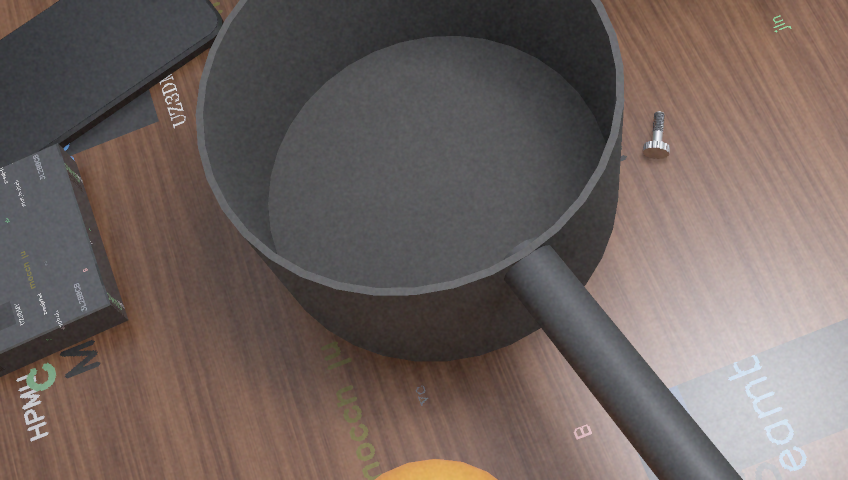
camera to the pot at (439, 183) distance pls
Answer in millimetres. A rough figure will do. Number only. Answer: 574
Tell me the distance between the camera and the bolt at (657, 142). Answer in millimetres. A rough figure will do. Number only. Answer: 557
What depth does the camera see pixel (470, 116) at (millimetres)? A rough figure will do. Number only. Answer: 584
Report the depth value at pixel (350, 403). Answer in millimetres. A rough figure will do. Number only. Answer: 545
Who's farther from the camera here, pixel (582, 1) or pixel (162, 60)? Answer: pixel (162, 60)
Give me the range from the camera to pixel (485, 37). Answer in millimetres. A rough figure will do. Number only. Answer: 597
What's the 3D distance pixel (485, 37) to pixel (470, 116) (millimetres)? A rough figure will do. Number only. Answer: 42
